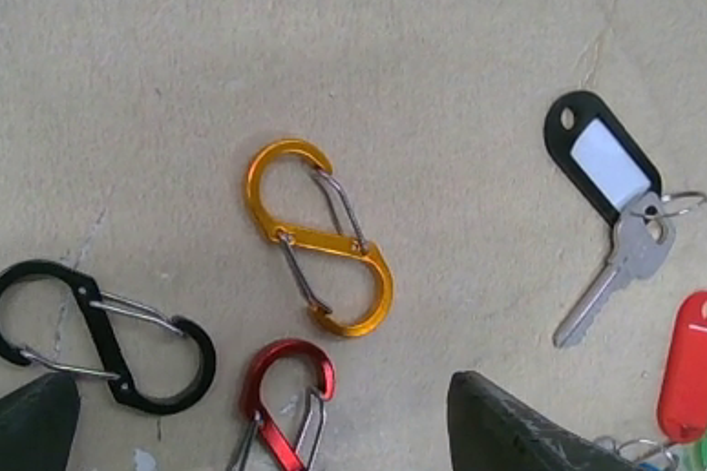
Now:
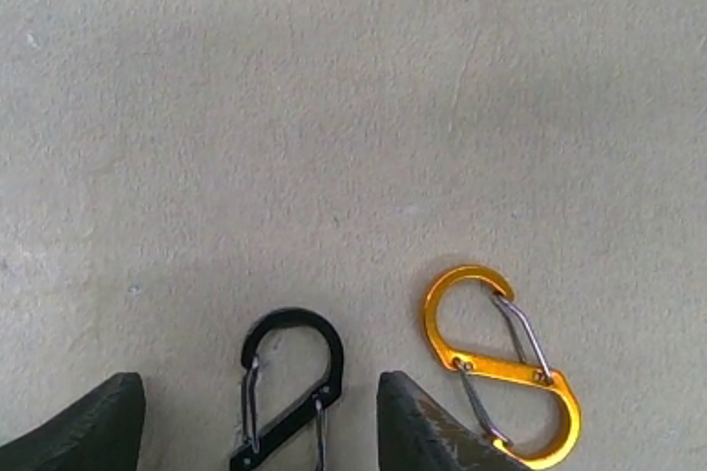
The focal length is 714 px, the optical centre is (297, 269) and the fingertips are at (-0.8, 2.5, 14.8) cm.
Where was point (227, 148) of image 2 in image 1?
[41, 10]
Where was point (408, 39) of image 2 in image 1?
out of view
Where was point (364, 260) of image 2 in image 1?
[187, 133]
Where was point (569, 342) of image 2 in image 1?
[381, 218]
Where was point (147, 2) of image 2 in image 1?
out of view
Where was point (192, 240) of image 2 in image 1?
[5, 106]
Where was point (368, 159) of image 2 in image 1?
[190, 31]
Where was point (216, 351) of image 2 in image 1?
[35, 225]
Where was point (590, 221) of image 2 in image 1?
[400, 105]
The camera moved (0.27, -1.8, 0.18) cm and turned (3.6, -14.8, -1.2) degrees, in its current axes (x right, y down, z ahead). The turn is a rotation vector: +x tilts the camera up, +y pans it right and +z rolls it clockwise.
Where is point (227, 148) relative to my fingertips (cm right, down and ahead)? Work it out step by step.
Same point in image 1: (41, 10)
Lens distortion: small
Corrected for the turn = (41, 10) rotated by (-3.6, 14.8, 1.2) degrees = (243, 69)
Shift in y = 69 - 148 = -79 px
Pixels from centre = 69 - 269 = -200 px
Depth = (focal length * move down - pixels from centre * move ahead) / shift = (714 * (-1.8) - (-200) * 0.18) / (-79) = (-1285.2 - (-36)) / (-79) = -1249.2 / (-79) = 15.8 cm
Right of the camera = (x - centre x) * depth / focal length = (227 - 297) * 15.8 / 714 = -1.5 cm
Down from the camera = (y - centre y) * depth / focal length = (148 - 269) * 15.8 / 714 = -2.7 cm
Offset = (right, down, depth) - fingertips = (-1.5, -2.7, 15.8) - (-0.8, 2.5, 14.8) = (-0.7, -5.2, 1.0) cm
Between the fingers? no
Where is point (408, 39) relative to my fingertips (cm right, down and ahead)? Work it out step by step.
Same point in image 1: out of view, so can't triangulate
Estimated depth ≈ 15.7 cm
Right of the camera = (x - centre x) * depth / focal length = (408 - 297) * 15.7 / 714 = 2.4 cm
Down from the camera = (y - centre y) * depth / focal length = (39 - 269) * 15.7 / 714 = -5.1 cm
Offset = (right, down, depth) - fingertips = (2.4, -5.1, 15.7) - (-0.8, 2.5, 14.8) = (3.2, -7.6, 0.9) cm
Between the fingers? no
